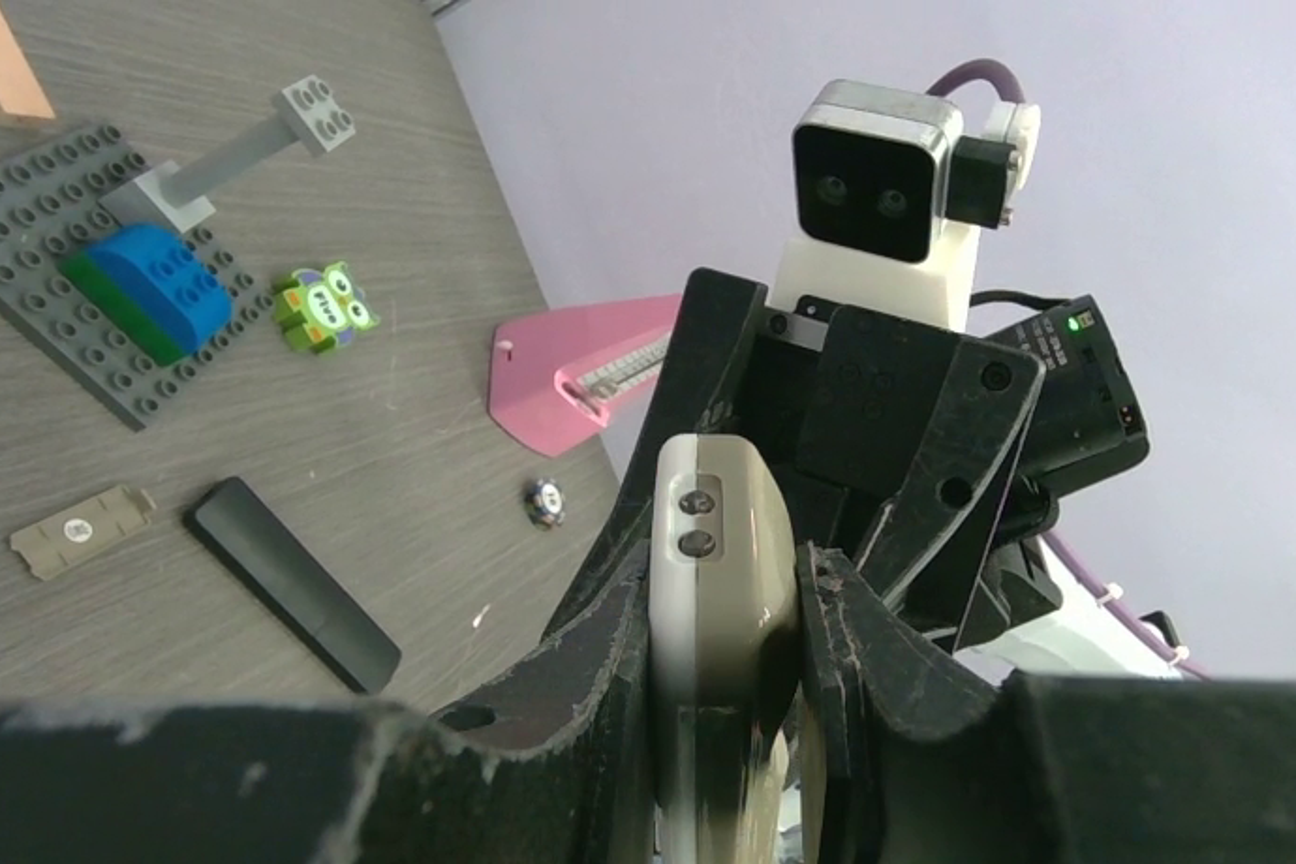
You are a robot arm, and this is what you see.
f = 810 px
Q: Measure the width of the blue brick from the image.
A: 3.7 centimetres
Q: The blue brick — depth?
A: 39.5 centimetres
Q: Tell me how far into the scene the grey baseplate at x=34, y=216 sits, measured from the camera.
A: 38.8 centimetres
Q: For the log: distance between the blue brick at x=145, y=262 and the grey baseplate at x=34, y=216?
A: 5.3 centimetres
